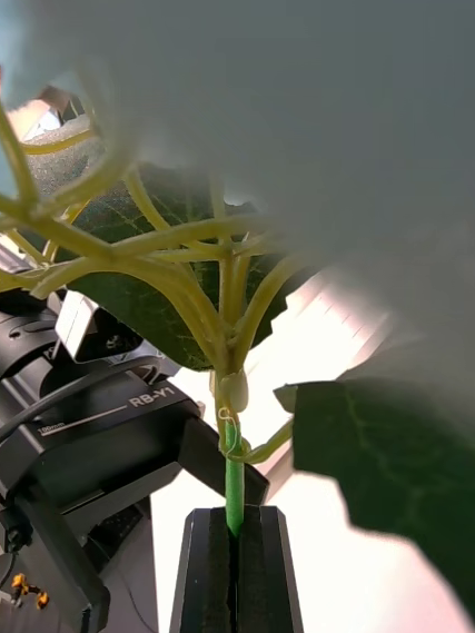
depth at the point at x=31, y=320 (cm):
28
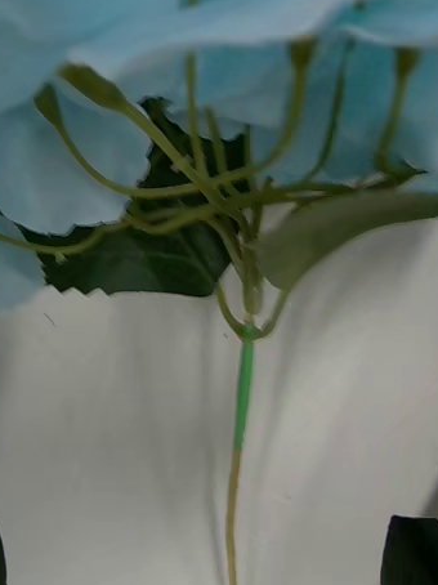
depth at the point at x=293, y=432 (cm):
17
